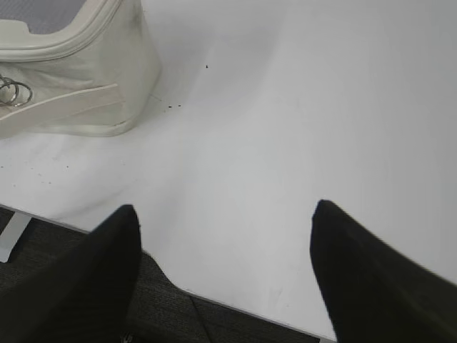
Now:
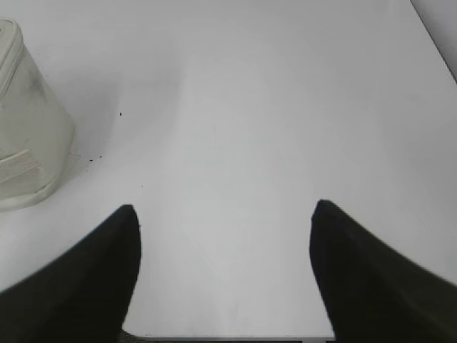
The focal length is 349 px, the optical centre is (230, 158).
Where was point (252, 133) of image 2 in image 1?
[338, 118]
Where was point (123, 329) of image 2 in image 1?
[167, 277]
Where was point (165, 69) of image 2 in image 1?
[261, 28]
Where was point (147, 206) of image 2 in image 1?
[213, 166]
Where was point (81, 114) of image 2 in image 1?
[170, 58]
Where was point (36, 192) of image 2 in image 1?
[114, 125]
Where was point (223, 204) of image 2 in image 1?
[289, 184]
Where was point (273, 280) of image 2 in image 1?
hidden
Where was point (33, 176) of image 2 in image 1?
[115, 110]
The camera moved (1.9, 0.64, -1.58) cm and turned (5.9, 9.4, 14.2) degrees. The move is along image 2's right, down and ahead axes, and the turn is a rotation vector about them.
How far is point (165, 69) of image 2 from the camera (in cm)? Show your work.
Same point in image 1: (261, 28)
Lens distortion: small
With the camera's turn undone = (261, 28) rotated by (-5.9, -9.4, -14.2) degrees = (176, 70)
Parallax in x = 176 - 165 = 11 px
Pixels from centre = 176 - 230 = -54 px
Depth = (focal length × move right - pixels from centre × move ahead) / parallax = (349 × 1.9 - (-54) × (-1.58)) / 11 = (663.1 - 85.32) / 11 = 577.78 / 11 = 52.5 cm
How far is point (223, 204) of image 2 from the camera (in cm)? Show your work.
Same point in image 1: (289, 184)
Lens distortion: small
With the camera's turn undone = (289, 184) rotated by (-5.9, -9.4, -14.2) degrees = (241, 211)
Parallax in x = 241 - 223 = 18 px
Pixels from centre = 241 - 230 = 11 px
Depth = (focal length × move right - pixels from centre × move ahead) / parallax = (349 × 1.9 - 11 × (-1.58)) / 18 = (663.1 - (-17.38)) / 18 = 680.48 / 18 = 37.8 cm
